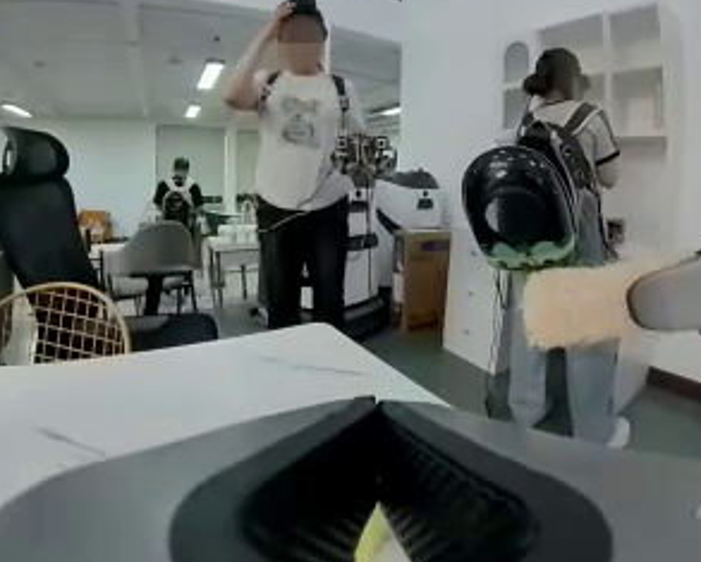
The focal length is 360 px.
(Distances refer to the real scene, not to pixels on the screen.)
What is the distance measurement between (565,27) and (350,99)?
1.35 meters

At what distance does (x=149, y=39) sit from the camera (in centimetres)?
307.4

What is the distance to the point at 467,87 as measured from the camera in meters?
2.39

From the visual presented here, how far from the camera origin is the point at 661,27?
3.440 feet

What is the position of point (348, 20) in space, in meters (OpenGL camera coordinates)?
(-0.044, 2.301, -2.699)

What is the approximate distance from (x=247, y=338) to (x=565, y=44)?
218.8cm

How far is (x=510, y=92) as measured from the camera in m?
1.84

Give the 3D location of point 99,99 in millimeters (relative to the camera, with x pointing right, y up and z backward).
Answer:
(-4152, 2817, -4776)

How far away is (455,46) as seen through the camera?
95.28 inches

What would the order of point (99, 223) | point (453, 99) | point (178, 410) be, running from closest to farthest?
point (178, 410) < point (453, 99) < point (99, 223)

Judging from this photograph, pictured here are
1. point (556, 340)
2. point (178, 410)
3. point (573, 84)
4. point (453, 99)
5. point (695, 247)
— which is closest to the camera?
point (556, 340)

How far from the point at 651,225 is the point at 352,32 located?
9.371 ft

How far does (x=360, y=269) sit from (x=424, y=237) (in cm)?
45.5

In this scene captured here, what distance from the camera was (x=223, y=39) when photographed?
128.23 inches

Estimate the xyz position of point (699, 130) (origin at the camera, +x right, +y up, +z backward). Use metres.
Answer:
(1.648, 0.653, -1.177)

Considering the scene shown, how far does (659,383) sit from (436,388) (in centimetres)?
120.2

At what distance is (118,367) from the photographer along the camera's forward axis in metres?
0.42

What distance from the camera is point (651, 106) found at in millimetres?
1275

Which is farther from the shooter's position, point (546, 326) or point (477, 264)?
point (477, 264)

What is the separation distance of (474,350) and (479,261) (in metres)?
0.50

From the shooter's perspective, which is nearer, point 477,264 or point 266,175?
point 266,175

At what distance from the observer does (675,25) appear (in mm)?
1098

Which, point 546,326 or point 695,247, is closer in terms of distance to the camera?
point 546,326
